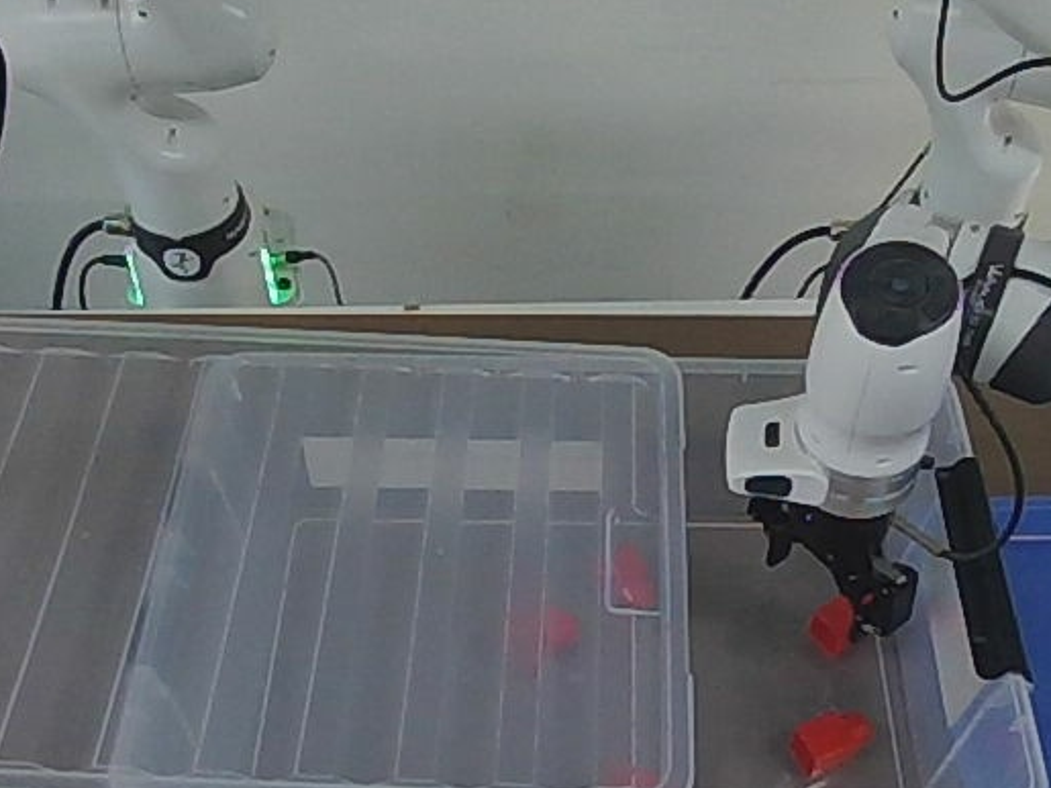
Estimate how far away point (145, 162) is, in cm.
118.7
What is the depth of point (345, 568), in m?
0.85
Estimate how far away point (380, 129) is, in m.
1.78
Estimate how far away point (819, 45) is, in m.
1.71
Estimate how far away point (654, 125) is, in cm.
180.5
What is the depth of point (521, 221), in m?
1.94
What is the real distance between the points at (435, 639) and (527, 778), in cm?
11.7
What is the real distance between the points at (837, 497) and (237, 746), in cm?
41.7
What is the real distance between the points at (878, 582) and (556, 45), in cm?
108.5
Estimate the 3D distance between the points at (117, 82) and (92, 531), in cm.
48.7
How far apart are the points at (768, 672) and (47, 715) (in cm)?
53.9
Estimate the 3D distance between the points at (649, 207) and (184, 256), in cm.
86.3
